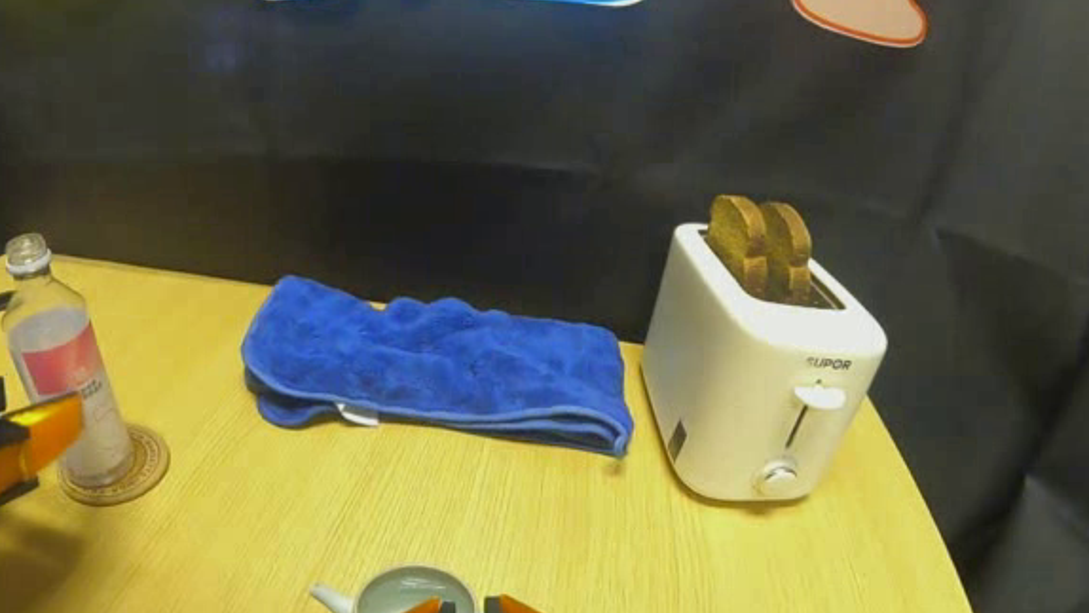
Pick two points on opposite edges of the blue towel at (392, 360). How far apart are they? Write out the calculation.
True size ≈ 33.2 cm
Edge pixels: (243, 347), (623, 382)
Size in pixels = √((623 - 243)² + (382 - 347)²) = 382 px
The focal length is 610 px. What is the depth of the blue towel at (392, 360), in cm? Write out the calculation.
Distance from the camera = focal length × true size / size in pixels = 610 × 33.2 / 382 = 53.0 cm
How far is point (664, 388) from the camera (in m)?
0.487
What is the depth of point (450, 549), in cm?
37.0
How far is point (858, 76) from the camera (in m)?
0.426
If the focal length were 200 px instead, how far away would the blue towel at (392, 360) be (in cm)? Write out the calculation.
Distance from the camera = focal length × true size / size in pixels = 200 × 33.2 / 382 = 17.4 cm
